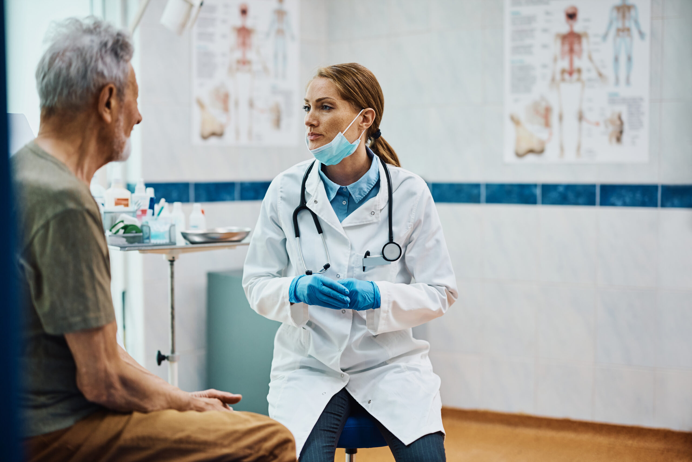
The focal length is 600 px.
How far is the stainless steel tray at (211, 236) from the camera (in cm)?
222.3
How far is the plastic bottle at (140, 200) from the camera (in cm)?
221.7
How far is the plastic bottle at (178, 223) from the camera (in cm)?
232.4
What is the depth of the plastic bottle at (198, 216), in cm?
243.4
